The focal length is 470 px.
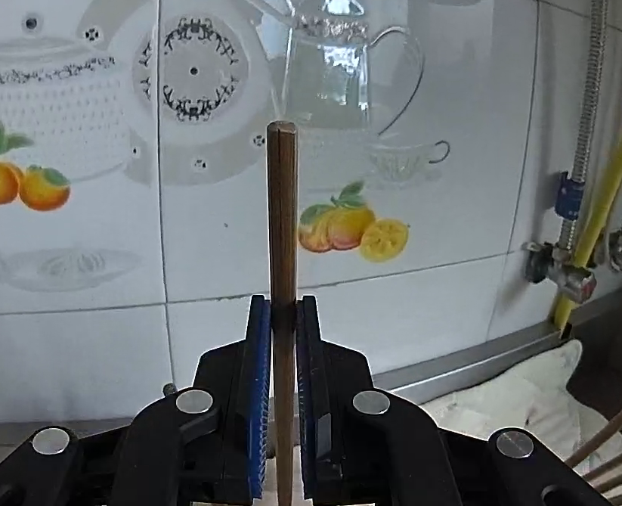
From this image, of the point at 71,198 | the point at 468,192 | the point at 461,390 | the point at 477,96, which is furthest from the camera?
the point at 461,390

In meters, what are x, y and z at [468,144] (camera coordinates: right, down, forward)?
(0.135, -0.089, 0.375)

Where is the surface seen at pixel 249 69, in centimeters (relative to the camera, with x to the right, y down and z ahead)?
(-3.9, -11.8, 28.3)

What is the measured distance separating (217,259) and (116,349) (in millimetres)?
106

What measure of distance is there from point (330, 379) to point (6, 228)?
0.879ft

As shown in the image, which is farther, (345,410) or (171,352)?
(171,352)

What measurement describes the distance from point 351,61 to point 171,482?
30.2 cm

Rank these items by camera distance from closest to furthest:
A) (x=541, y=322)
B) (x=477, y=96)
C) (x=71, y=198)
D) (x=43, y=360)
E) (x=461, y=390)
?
(x=71, y=198) → (x=43, y=360) → (x=477, y=96) → (x=461, y=390) → (x=541, y=322)

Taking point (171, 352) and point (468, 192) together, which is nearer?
point (171, 352)

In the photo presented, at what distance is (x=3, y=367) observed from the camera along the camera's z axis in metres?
0.297

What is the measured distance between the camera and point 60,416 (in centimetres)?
33.3

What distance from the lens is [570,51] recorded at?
0.385m

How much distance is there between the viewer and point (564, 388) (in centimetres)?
55.8

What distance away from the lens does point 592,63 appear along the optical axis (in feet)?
1.130

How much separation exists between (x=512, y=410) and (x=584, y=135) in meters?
0.325

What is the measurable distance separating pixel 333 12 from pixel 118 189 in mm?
188

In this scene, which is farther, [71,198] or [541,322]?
[541,322]

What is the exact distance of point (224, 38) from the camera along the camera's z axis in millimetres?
268

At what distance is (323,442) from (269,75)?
262mm

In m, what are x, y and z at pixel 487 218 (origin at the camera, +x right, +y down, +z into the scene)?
(0.166, -0.029, 0.417)

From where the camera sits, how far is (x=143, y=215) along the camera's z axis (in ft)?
0.969

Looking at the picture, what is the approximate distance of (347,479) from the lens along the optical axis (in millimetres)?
70

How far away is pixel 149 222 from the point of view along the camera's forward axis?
0.298 metres
